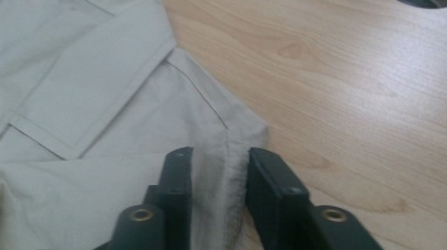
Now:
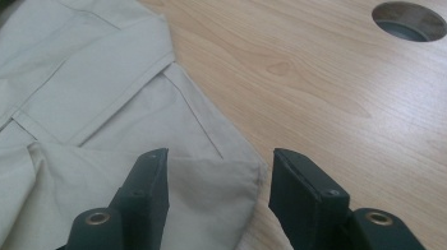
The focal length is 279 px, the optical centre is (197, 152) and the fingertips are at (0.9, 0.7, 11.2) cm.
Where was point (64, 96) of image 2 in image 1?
[64, 94]
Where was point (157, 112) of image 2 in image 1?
[167, 103]
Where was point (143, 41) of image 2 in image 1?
[141, 26]
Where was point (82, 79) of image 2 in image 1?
[80, 74]
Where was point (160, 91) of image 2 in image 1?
[167, 80]
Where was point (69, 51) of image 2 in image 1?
[61, 44]
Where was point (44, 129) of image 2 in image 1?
[47, 133]
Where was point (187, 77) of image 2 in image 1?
[192, 60]
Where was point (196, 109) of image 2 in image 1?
[207, 95]
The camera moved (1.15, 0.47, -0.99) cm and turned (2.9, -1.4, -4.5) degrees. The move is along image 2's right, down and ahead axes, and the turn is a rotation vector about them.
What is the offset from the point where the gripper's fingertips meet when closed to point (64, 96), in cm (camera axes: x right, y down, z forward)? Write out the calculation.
Same point in image 1: (64, 94)
Lens distortion: small
With the camera's turn undone = (64, 94) rotated by (-2.9, 1.4, 4.5) degrees = (78, 99)
Disparity in x = 78 - 64 = 14 px
Pixels from centre = 78 - 197 = -119 px
Depth = (focal length * move right - pixels from centre * move ahead) / disparity = (279 * 1.15 - (-119) * (-0.99)) / 14 = (320.85 - 117.81) / 14 = 203.04 / 14 = 14.5 cm
Right of the camera = (x - centre x) * depth / focal length = (64 - 197) * 14.5 / 279 = -6.9 cm
Down from the camera = (y - centre y) * depth / focal length = (96 - 152) * 14.5 / 279 = -2.9 cm
Offset = (right, down, depth) - fingertips = (-6.9, -2.9, 14.5) - (0.9, 0.7, 11.2) = (-7.8, -3.6, 3.3) cm
Would closing now pinch that exact spot? no
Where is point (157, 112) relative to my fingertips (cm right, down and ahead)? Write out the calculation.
Same point in image 1: (167, 103)
Lens distortion: small
With the camera's turn undone = (167, 103) rotated by (-2.9, 1.4, 4.5) degrees = (177, 116)
Disparity in x = 177 - 157 = 20 px
Pixels from centre = 177 - 197 = -20 px
Depth = (focal length * move right - pixels from centre * move ahead) / disparity = (279 * 1.15 - (-20) * (-0.99)) / 20 = (320.85 - 19.8) / 20 = 301.05 / 20 = 15.1 cm
Right of the camera = (x - centre x) * depth / focal length = (157 - 197) * 15.1 / 279 = -2.2 cm
Down from the camera = (y - centre y) * depth / focal length = (112 - 152) * 15.1 / 279 = -2.2 cm
Offset = (right, down, depth) - fingertips = (-2.2, -2.2, 15.1) - (0.9, 0.7, 11.2) = (-3.1, -2.9, 3.9) cm
Would closing now pinch that exact spot? no
